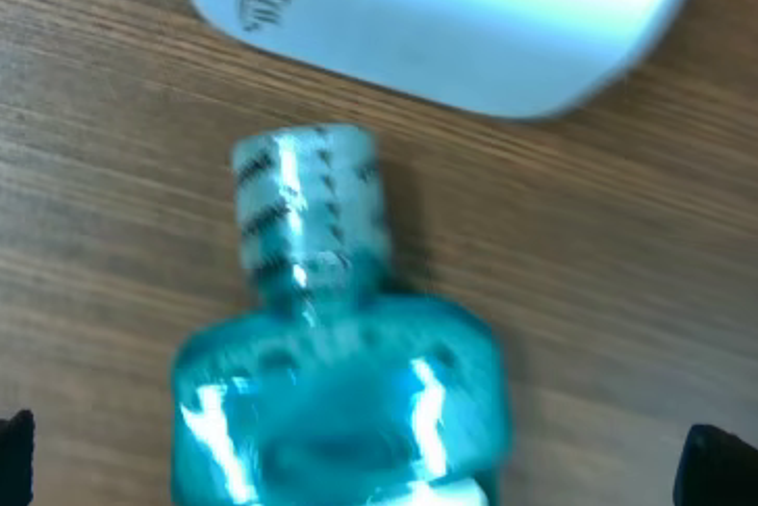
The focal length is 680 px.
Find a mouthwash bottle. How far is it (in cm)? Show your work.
Position in the image: (342, 419)
Opposite edges: (180, 355), (498, 355)
Apparent size = 498 - 180 = 318 px
True size ≈ 6.7 cm
Depth = focal length * true size / apparent size = 680 * 6.7 / 318 = 14.3 cm
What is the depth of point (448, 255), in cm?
17.7
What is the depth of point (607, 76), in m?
0.136
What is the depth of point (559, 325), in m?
0.181
